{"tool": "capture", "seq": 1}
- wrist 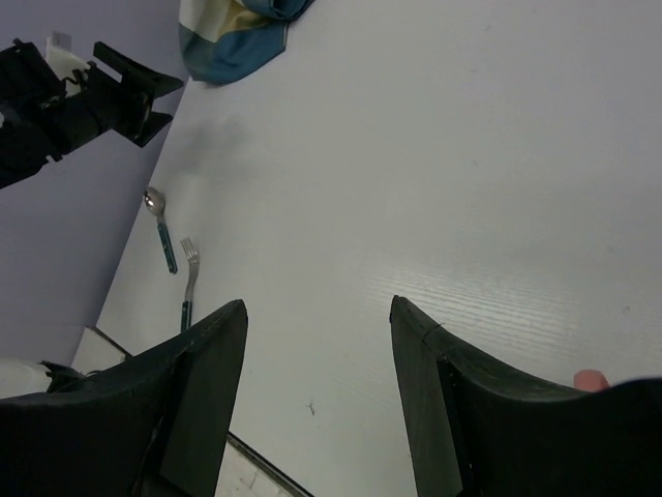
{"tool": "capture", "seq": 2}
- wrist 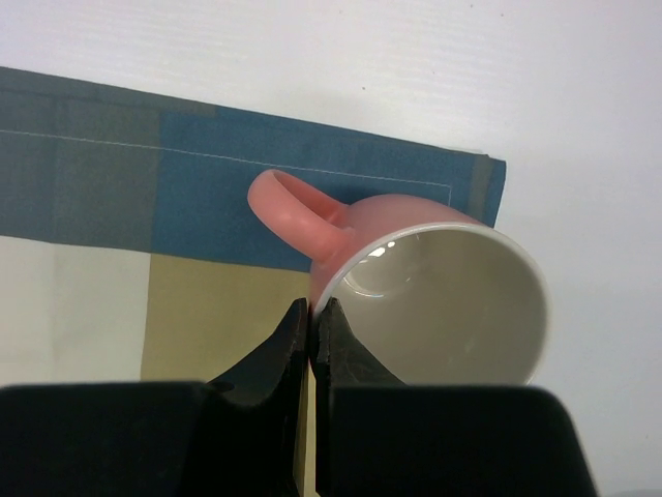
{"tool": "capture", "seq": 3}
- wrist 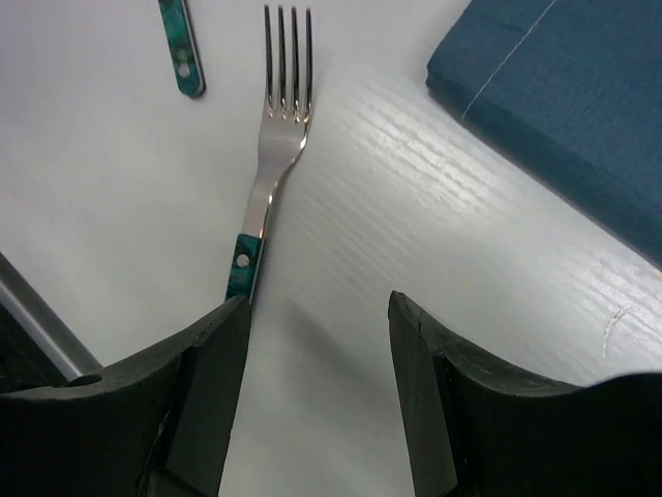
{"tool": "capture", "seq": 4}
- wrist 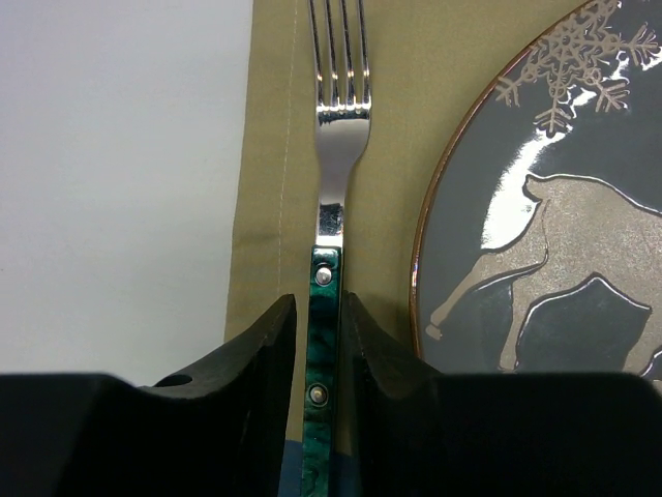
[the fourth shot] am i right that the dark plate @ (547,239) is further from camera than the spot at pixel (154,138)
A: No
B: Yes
A: No
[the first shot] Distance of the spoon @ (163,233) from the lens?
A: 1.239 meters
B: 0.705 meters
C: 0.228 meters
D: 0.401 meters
B: 0.705 meters
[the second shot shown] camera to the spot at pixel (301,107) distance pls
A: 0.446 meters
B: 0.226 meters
B: 0.226 meters
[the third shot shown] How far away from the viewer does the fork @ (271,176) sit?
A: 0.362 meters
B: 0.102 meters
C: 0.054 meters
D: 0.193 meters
D: 0.193 meters
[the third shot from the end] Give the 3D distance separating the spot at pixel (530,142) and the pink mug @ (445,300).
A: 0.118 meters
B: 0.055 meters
A: 0.118 meters
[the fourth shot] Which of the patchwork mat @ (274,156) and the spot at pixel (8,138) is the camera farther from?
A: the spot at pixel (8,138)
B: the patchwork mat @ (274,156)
A: the spot at pixel (8,138)
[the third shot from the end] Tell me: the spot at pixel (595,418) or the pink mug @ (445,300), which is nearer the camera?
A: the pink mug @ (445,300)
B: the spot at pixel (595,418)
A: the pink mug @ (445,300)
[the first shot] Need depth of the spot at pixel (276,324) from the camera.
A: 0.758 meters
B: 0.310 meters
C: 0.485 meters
C: 0.485 meters
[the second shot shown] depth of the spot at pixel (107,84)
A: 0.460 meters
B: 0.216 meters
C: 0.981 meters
B: 0.216 meters
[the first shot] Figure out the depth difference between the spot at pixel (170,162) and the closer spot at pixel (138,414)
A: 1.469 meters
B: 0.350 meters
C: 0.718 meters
C: 0.718 meters
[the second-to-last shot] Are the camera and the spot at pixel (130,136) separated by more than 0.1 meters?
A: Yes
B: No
A: Yes
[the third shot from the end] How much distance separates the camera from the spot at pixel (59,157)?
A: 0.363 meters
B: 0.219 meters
B: 0.219 meters
